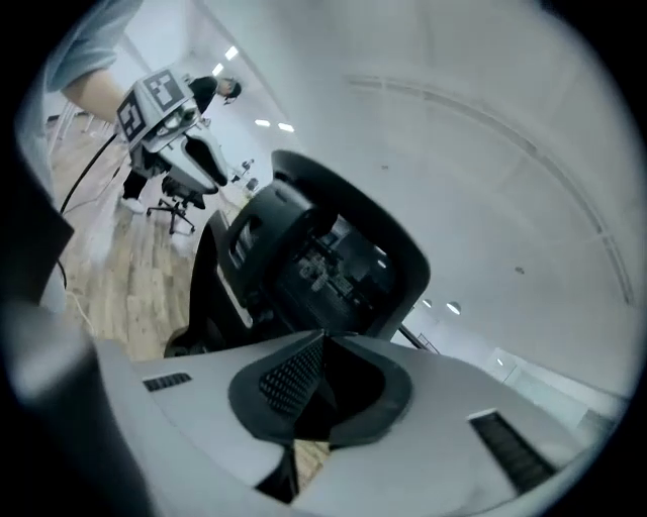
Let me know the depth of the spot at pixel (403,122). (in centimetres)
The depth is 192.2 centimetres.

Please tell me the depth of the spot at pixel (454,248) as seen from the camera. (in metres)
About 3.289 metres from the camera.

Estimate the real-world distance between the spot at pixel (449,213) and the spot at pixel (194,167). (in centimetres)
Around 397.5 centimetres.

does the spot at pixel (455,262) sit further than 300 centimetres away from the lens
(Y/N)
Y.

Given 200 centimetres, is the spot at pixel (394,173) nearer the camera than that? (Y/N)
N.

